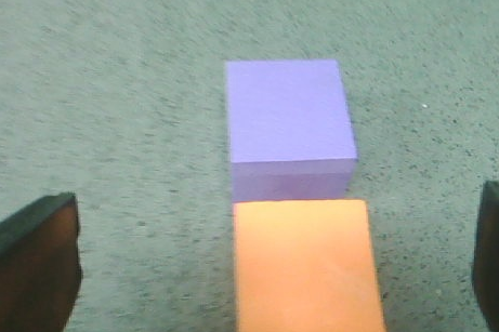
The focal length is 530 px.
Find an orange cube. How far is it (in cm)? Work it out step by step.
Location: (310, 311)
Opposite edges: (236, 288), (376, 283)
Apparent size = sqrt((376 - 236)^2 + (288 - 283)^2) = 140 px
Real size: about 5.7 cm
Distance from the camera = focal length * real size / apparent size = 530 * 5.7 / 140 = 21.6 cm
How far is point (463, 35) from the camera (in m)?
0.385
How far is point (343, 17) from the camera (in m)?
0.386
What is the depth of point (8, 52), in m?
0.349
